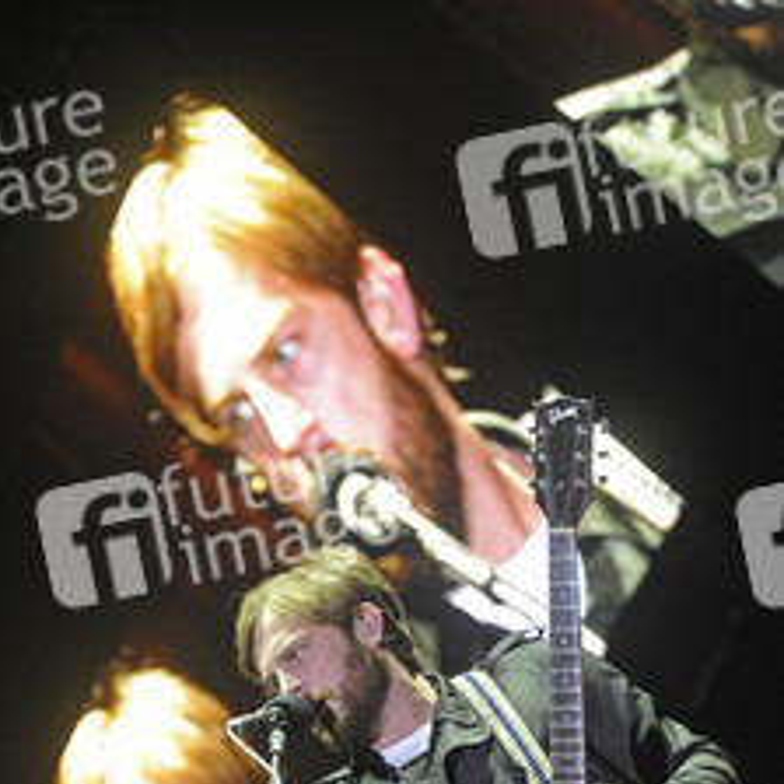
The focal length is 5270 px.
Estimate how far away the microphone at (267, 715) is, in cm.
685.0
